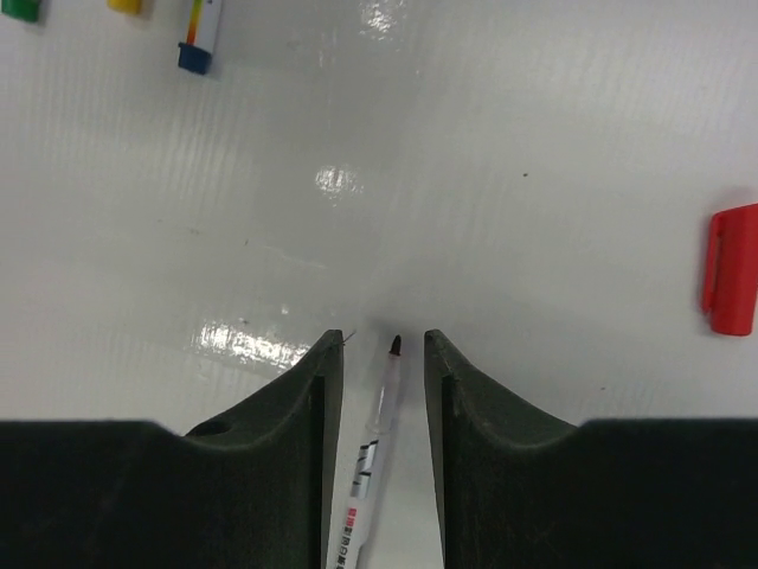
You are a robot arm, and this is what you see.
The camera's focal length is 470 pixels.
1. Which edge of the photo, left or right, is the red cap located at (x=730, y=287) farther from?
Left.
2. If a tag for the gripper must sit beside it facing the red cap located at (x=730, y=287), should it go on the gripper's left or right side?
Right.
